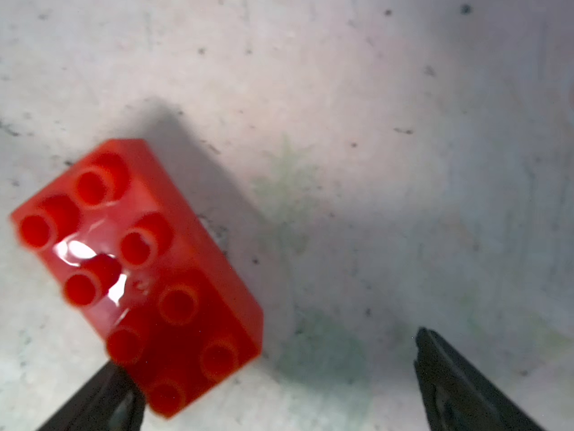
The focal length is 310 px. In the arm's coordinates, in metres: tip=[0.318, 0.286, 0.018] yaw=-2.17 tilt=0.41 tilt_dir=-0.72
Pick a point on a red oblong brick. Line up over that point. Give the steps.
Red oblong brick: at (144, 267)
Spot straight below the gripper: (277, 338)
Error right in the picture ≈ -0.033 m
Error up in the picture ≈ 0.031 m
Picture right, in the arm's axes = (cos(yaw), sin(yaw)) = (cos(-2.17), sin(-2.17)) = (-0.564, -0.826)
Picture up, in the arm's axes = (-sin(yaw), cos(yaw)) = (0.826, -0.564)
Move = error right · picture right + error up · picture up = -0.033 · (-0.564, -0.826) + 0.031 · (0.826, -0.564) = (0.044, 0.010) m
Goal = tip + move = (0.318, 0.286) + (0.044, 0.010) = (0.362, 0.296) m
Length of the move = √(0.044² + 0.010²) = 0.045 m
Lined up before the move (within 0.02 m)? 0.045 ≥ 0.02, so no
